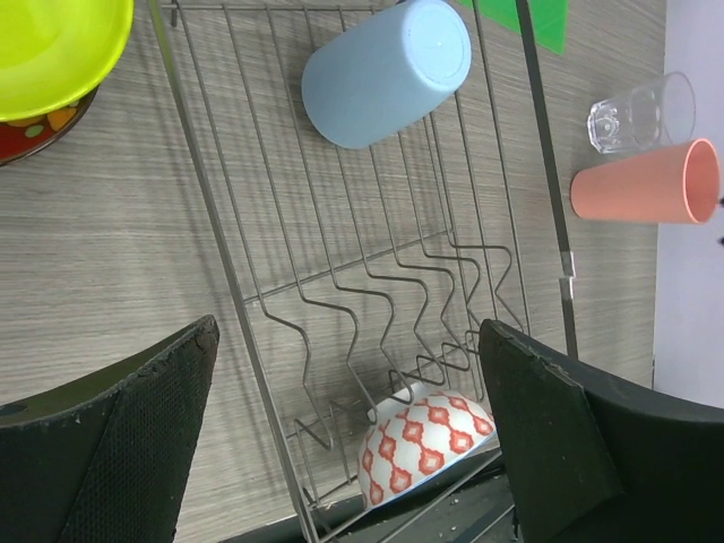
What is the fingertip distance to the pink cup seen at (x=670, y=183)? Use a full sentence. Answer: The separation between the fingertips and the pink cup seen at (x=670, y=183) measures 0.429 m.
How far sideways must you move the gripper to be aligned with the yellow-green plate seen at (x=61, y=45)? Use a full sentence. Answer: I need to move sideways to line up with the yellow-green plate seen at (x=61, y=45), and the move is 0.148 m to the left.
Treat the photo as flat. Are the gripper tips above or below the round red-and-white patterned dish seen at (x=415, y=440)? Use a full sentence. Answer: In the photo, the gripper tips are above the round red-and-white patterned dish seen at (x=415, y=440).
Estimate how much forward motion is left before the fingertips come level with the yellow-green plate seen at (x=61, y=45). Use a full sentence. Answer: Moving straight along its axis, the tool tip reaches the level of the yellow-green plate seen at (x=61, y=45) after 0.151 m.
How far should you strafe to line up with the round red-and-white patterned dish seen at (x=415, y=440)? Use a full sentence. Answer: The arm's lateral step to align the jaws with the round red-and-white patterned dish seen at (x=415, y=440) is 0.037 m to the right.
